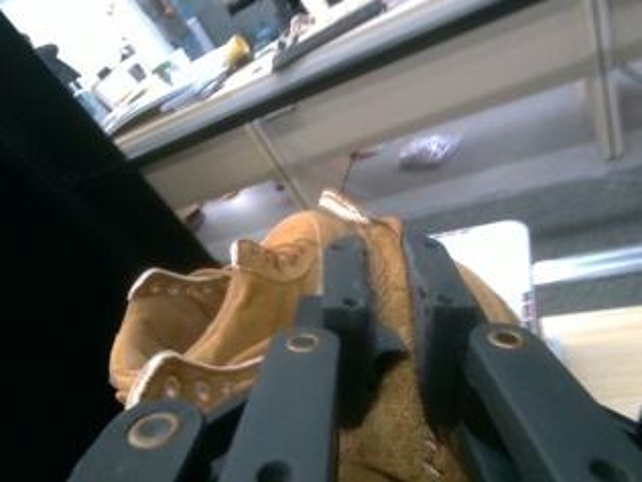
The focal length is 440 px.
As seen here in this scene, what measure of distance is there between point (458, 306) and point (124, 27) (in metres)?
3.27

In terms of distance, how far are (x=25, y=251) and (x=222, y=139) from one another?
82.3 cm

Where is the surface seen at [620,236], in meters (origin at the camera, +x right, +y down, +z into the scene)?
(0.889, -0.012, 1.262)

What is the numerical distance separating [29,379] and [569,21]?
1.81 meters

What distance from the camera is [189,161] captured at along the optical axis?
6.391ft

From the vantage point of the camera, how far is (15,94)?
1202 millimetres

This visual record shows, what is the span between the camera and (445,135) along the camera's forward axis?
216.1cm

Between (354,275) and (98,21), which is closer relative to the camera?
(354,275)

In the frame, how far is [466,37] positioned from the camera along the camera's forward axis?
1.37 metres

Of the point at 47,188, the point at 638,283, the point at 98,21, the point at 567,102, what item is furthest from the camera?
the point at 98,21

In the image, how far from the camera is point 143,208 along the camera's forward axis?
1492 mm

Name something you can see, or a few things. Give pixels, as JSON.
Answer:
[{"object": "leather", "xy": [389, 302]}]

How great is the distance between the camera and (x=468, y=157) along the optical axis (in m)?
1.94

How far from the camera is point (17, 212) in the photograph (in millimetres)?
1297

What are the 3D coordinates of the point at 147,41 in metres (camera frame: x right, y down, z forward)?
(-1.062, -1.223, 2.744)

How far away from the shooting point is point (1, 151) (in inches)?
47.39

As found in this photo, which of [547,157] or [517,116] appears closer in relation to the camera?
[547,157]

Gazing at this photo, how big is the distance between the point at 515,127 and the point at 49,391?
1977 millimetres
